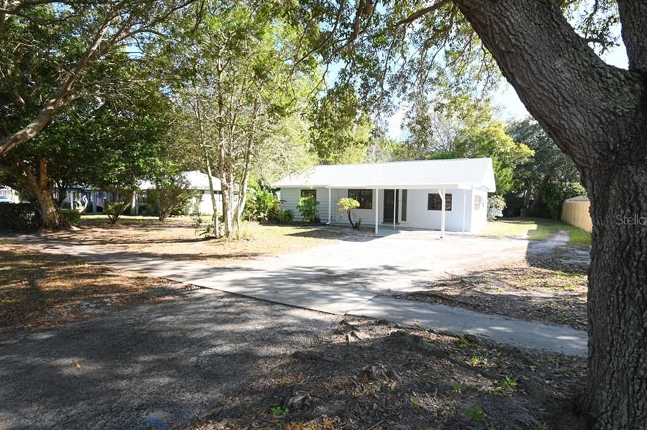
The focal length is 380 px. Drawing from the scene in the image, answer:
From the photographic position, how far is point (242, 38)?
9.61 metres

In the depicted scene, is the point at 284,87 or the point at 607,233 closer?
the point at 607,233

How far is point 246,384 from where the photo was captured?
329cm

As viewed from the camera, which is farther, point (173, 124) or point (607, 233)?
point (173, 124)

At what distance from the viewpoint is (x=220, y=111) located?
13.0 m

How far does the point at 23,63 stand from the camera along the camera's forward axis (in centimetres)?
1273

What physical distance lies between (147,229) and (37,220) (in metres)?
5.14

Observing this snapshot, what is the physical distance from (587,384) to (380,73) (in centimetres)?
689

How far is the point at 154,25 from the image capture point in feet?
34.6

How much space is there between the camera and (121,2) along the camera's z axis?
8.57m

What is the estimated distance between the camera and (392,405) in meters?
2.65

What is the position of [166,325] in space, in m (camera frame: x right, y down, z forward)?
(-2.06, 1.46, 4.93)

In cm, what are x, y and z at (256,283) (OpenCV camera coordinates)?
(-134, 136, 750)

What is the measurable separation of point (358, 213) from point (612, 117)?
1989cm

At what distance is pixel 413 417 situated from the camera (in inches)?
99.3

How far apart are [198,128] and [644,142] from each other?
46.9 feet

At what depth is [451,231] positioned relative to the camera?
18.7 metres

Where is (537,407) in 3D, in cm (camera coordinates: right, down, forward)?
(152, 137, 266)

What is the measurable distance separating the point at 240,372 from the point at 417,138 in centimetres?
726

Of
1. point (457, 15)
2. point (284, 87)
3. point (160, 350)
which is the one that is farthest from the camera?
point (284, 87)

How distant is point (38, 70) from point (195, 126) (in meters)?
5.33

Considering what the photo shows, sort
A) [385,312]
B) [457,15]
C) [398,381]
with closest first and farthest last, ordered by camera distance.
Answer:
1. [398,381]
2. [385,312]
3. [457,15]

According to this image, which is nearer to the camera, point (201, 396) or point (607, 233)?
point (607, 233)
